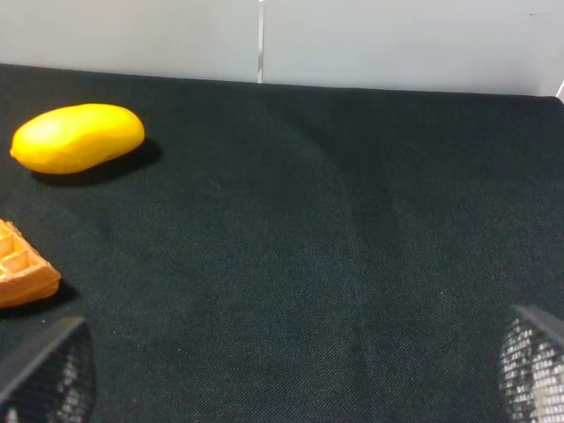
**Question:** In the approach direction, what's the distance between the fingertips and the mango?
**Answer:** 356 mm

**Question:** Should the end effector go left or right so it's aligned with the mango?
**Answer:** Left

